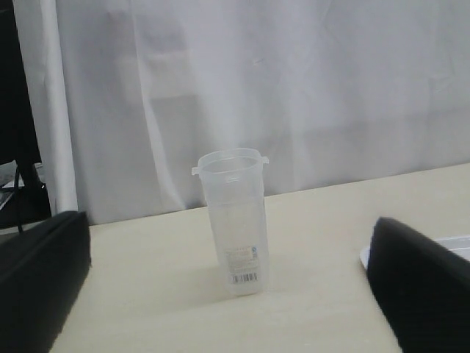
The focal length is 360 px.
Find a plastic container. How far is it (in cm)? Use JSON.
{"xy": [230, 174], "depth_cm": 39.2}
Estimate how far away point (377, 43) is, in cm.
63.3
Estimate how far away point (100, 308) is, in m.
0.462
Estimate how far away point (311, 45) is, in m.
0.620
